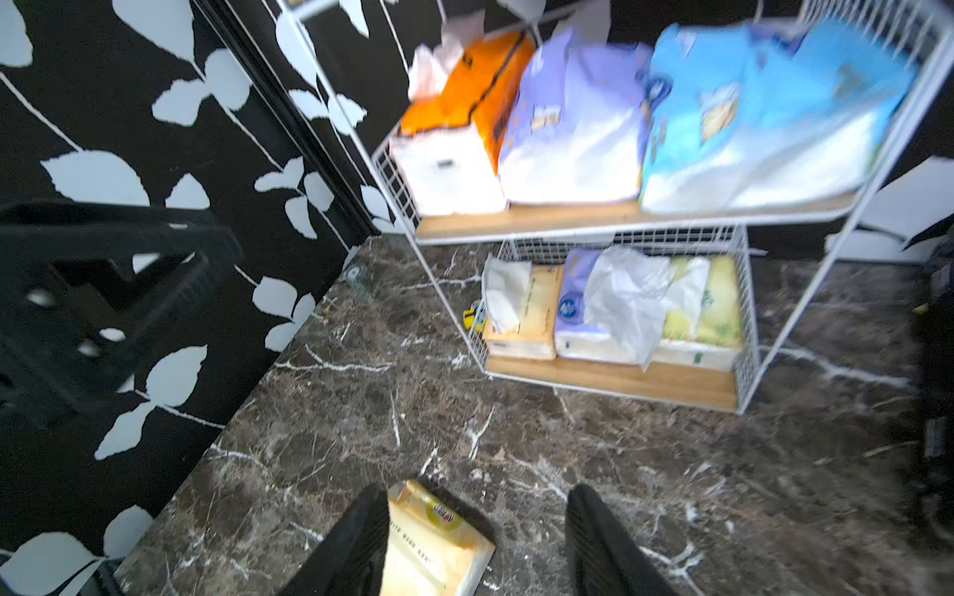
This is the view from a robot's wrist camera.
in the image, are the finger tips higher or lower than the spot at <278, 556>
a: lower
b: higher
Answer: b
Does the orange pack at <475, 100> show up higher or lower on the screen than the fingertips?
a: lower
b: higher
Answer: b
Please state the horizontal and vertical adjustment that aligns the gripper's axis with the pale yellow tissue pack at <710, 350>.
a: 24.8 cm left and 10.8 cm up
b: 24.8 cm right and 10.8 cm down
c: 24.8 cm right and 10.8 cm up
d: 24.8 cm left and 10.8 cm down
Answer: b
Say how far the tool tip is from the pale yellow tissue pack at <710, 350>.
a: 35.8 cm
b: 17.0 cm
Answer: a
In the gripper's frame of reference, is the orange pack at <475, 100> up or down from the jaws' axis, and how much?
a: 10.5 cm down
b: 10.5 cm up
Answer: b
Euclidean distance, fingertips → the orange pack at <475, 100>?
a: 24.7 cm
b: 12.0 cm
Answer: a
